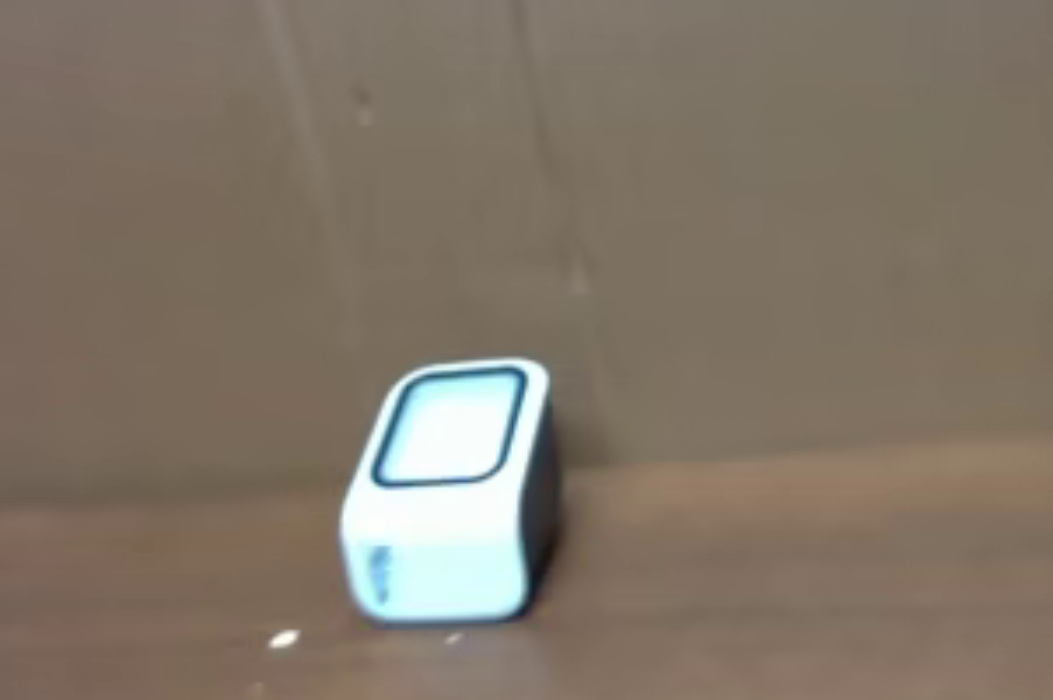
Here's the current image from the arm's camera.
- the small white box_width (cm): 10.2
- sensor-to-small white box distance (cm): 54.3
